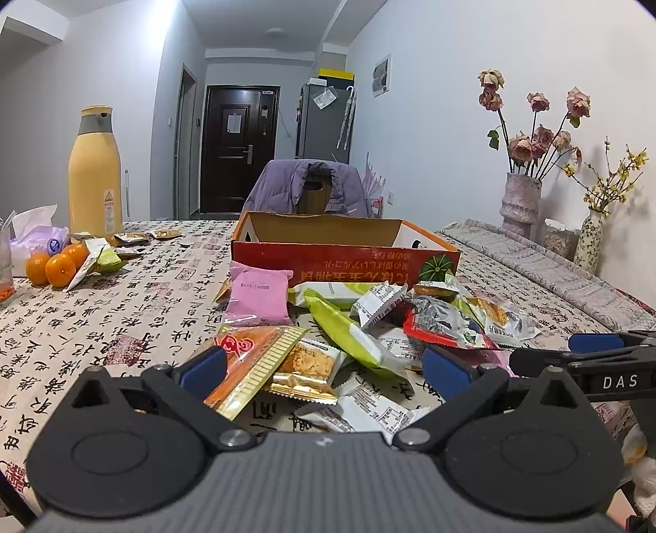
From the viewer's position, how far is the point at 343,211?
4.567 feet

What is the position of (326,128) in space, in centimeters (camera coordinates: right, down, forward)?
(0.8, -153.4, 301.5)

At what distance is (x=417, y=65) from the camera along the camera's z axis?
1595 millimetres

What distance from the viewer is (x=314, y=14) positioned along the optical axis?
255.7 centimetres

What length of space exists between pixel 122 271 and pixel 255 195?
39.87 inches

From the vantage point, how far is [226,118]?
4219mm

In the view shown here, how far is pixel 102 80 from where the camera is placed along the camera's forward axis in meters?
1.879

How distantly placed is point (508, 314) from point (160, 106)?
3177 mm

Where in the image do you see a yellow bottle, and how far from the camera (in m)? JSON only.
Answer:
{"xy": [95, 172], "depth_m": 0.490}

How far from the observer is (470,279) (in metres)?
0.527

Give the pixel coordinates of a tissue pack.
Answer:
(37, 238)

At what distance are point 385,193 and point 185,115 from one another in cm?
300.0

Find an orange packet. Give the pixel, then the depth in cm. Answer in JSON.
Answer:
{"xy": [250, 361], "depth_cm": 21.4}

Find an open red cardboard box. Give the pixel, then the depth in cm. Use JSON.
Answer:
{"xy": [345, 254], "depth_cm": 39.6}

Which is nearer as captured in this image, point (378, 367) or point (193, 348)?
point (378, 367)

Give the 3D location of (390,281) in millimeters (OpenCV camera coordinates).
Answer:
(90, 12, 425)

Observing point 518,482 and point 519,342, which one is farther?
point 519,342

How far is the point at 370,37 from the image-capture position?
2354 millimetres

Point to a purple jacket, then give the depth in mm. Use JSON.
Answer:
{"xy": [281, 184], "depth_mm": 1336}

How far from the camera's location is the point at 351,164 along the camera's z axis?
3.088 metres

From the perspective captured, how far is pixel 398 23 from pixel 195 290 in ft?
8.324

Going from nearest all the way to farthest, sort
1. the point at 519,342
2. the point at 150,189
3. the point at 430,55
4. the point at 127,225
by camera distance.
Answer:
the point at 519,342 → the point at 127,225 → the point at 430,55 → the point at 150,189
